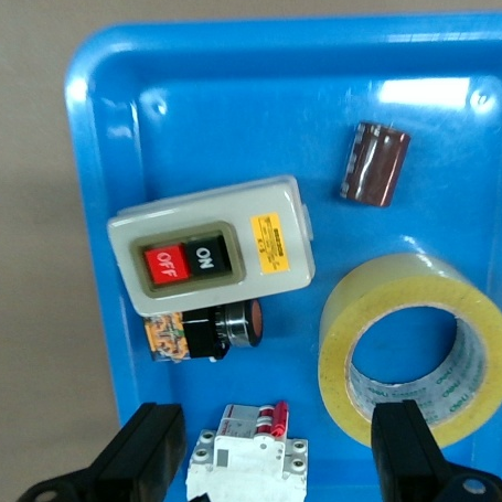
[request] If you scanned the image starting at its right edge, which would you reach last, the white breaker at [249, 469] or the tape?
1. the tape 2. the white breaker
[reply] 2.
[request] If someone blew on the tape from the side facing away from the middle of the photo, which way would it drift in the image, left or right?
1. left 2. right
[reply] 1.
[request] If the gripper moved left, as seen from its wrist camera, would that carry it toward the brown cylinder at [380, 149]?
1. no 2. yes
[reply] 1.
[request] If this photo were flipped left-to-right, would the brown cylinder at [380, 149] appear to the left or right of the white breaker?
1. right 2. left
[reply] 2.
